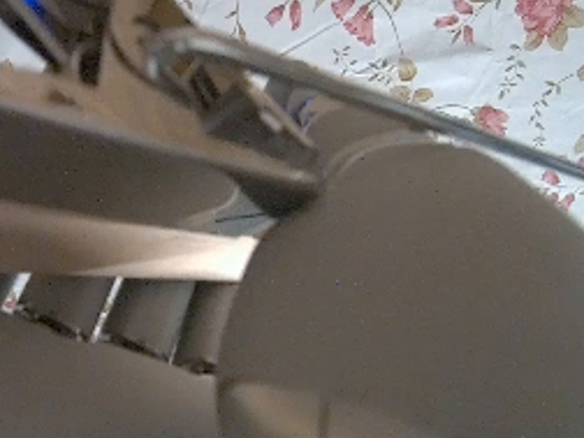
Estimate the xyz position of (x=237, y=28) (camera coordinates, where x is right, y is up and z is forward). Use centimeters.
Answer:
(-6.0, 18.3, 54.7)

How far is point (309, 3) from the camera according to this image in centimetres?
55.8

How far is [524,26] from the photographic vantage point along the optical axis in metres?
0.617

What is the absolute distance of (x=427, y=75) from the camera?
2.000ft

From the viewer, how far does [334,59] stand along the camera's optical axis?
0.581 metres

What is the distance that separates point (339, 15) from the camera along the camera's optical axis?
0.569m

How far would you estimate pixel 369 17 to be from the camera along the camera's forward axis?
57.7cm

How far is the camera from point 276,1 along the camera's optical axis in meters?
0.550

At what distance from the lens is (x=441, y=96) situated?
0.620 meters

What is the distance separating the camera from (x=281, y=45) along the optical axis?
56.3cm
